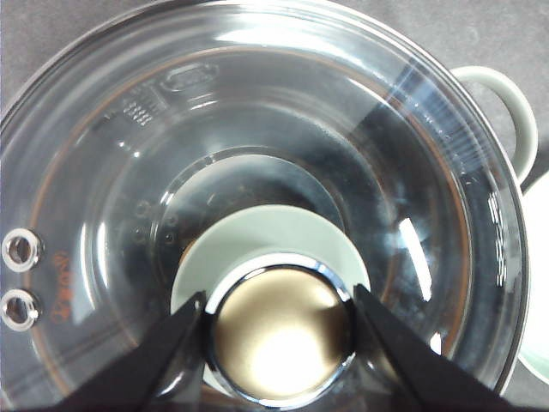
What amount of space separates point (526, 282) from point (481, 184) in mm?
49

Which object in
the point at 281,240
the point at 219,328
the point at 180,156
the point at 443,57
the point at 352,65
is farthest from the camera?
the point at 443,57

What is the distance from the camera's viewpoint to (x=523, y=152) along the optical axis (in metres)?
0.198

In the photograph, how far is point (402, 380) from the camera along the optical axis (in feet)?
0.269

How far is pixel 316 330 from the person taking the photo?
0.365 feet

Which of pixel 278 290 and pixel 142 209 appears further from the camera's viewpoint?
pixel 142 209

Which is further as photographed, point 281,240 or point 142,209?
point 142,209

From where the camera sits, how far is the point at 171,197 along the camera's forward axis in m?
0.268

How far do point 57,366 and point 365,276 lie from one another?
144 millimetres

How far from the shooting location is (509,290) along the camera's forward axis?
0.185 m

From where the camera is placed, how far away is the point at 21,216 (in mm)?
161

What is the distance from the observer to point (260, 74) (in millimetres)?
194

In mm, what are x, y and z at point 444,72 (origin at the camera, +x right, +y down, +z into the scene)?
(72, -60, 178)

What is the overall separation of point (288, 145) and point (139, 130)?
0.098 metres

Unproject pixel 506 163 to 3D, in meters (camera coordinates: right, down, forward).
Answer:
(0.100, -0.019, 0.178)

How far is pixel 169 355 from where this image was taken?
8.8cm

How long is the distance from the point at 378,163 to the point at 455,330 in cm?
10.6

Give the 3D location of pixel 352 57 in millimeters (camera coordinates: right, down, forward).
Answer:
(31, -69, 183)

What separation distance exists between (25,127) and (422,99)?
172 mm

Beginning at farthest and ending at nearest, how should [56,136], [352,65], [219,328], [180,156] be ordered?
[180,156] → [352,65] → [56,136] → [219,328]

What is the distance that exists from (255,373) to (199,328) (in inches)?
0.86

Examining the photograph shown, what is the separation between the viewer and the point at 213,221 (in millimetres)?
278

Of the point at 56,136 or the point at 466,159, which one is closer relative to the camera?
the point at 56,136
